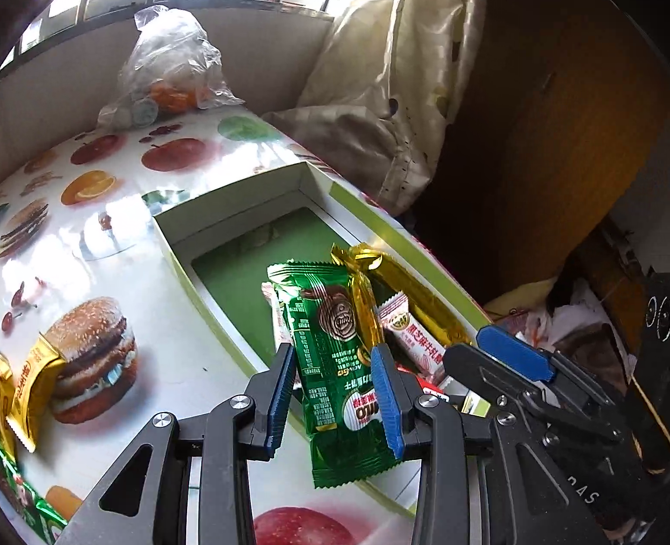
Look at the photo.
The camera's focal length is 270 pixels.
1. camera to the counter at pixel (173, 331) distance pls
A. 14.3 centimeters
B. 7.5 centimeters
A. 14.3 centimeters
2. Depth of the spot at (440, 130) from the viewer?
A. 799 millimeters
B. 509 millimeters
B. 509 millimeters
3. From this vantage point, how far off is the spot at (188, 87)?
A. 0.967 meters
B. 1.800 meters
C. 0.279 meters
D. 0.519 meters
C. 0.279 meters
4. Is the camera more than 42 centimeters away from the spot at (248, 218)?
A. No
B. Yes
A. No
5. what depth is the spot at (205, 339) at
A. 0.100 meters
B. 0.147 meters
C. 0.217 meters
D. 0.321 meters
B. 0.147 meters
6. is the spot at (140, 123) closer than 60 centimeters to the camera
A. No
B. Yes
B. Yes
